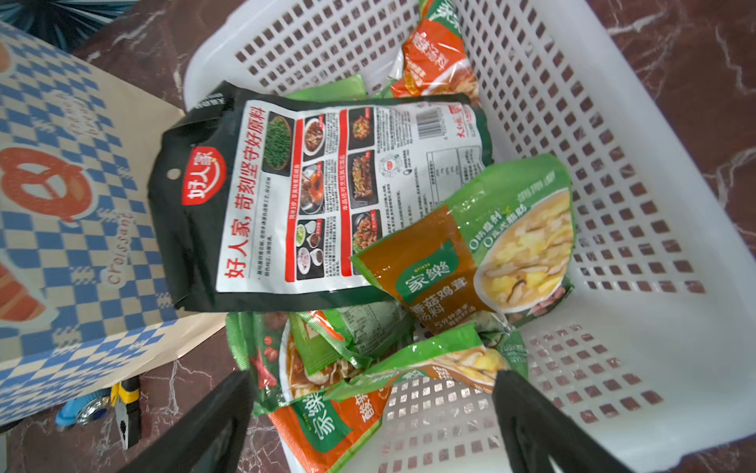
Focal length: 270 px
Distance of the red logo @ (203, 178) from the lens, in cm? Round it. around 20 centimeters
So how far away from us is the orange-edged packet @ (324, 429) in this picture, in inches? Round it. around 7 inches
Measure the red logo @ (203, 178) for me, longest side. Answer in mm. around 45 millimeters
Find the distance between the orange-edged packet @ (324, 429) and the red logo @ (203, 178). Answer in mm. around 188 millimeters
